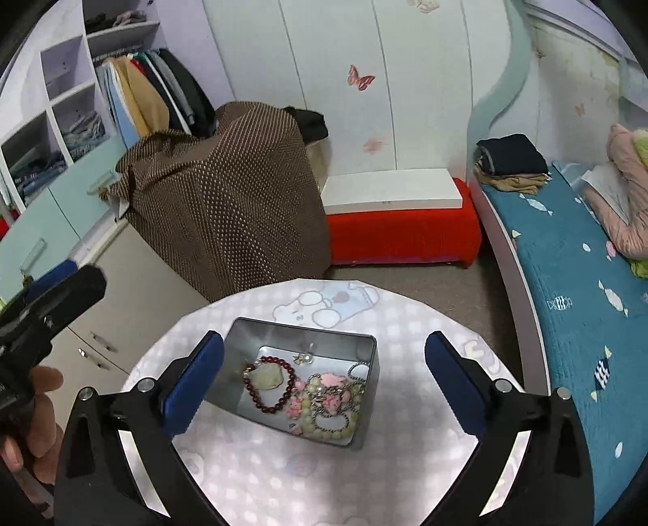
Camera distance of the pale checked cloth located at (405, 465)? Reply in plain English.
From the look of it, the pale checked cloth located at (405, 465) is 0.159 meters from the camera.
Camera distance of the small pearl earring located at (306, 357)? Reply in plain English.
From the look of it, the small pearl earring located at (306, 357) is 0.261 meters from the camera.
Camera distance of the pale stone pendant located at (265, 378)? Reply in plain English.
From the look of it, the pale stone pendant located at (265, 378) is 0.249 meters from the camera.
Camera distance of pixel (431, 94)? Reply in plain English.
From the look of it, pixel (431, 94) is 0.850 meters from the camera.
